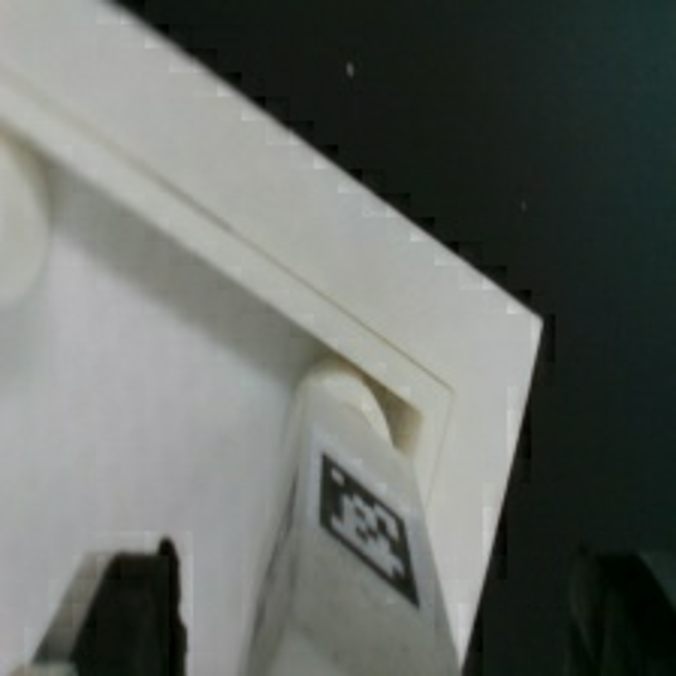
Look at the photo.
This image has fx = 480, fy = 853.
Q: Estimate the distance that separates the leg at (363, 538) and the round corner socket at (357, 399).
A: Roughly 1.9 in.
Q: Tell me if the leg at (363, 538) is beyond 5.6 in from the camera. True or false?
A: False.
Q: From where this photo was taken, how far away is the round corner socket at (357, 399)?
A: 5.3 in from the camera.
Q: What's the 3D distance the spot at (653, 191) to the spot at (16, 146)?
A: Approximately 8.0 in.
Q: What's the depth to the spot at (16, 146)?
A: The spot at (16, 146) sits about 5.2 in away.
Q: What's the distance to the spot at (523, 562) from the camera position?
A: The camera is 6.8 in from the spot at (523, 562).
